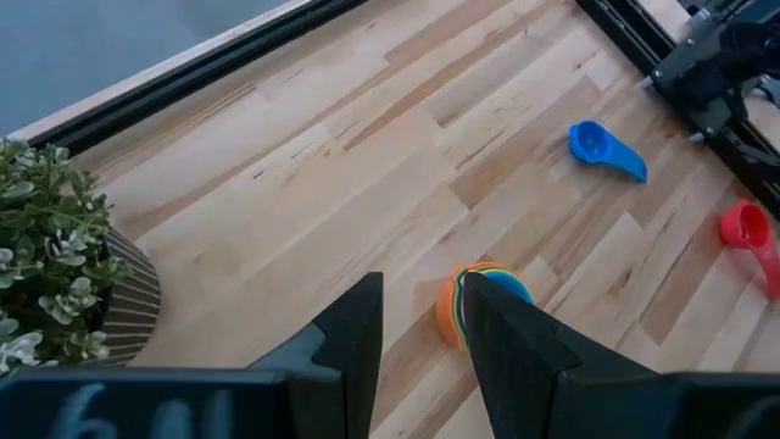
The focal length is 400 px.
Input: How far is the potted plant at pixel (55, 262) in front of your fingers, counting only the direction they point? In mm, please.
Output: The potted plant at pixel (55, 262) is 64 millimeters ahead.
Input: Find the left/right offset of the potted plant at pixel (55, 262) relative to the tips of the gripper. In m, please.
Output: Approximately 0.164 meters to the left.
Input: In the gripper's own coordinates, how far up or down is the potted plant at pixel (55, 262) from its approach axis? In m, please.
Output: For the arm to point straight at the potted plant at pixel (55, 262), its up/down shift in the tool frame is 0.023 meters down.
